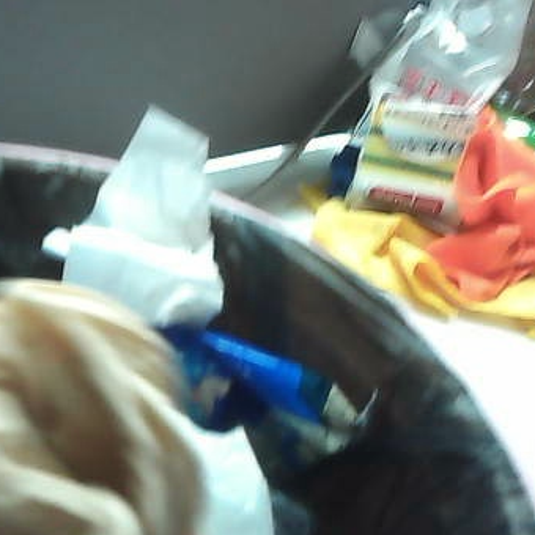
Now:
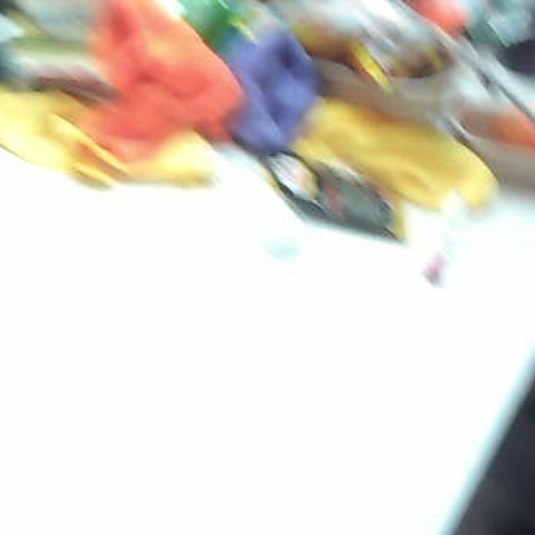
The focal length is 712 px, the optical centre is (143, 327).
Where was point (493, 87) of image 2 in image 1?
out of view
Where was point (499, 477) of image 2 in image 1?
out of view
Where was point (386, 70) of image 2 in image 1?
out of view
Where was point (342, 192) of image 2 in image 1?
out of view
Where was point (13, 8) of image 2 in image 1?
[369, 132]
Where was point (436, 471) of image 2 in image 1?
out of view
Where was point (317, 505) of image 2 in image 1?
out of view
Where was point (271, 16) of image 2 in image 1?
out of view
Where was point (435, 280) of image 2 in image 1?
out of view
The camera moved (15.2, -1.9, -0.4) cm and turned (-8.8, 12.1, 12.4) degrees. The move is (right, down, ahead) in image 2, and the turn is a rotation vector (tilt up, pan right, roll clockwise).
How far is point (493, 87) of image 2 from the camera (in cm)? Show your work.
Same point in image 1: out of view, so can't triangulate
Depth ≈ 88.4 cm
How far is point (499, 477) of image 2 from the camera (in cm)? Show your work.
Same point in image 1: out of view, so can't triangulate
Depth ≈ 139.4 cm
